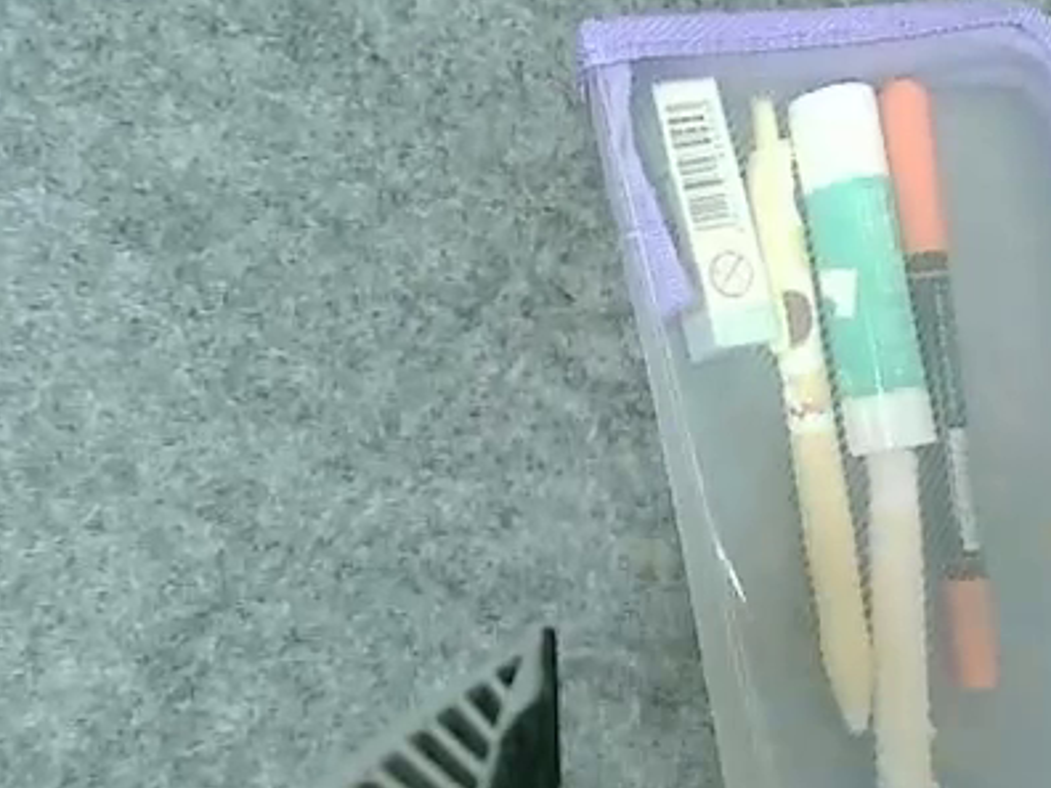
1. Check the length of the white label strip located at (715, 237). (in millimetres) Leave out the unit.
61
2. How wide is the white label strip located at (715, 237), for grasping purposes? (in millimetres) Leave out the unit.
15
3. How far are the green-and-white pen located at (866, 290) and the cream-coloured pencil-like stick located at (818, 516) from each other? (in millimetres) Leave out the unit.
53
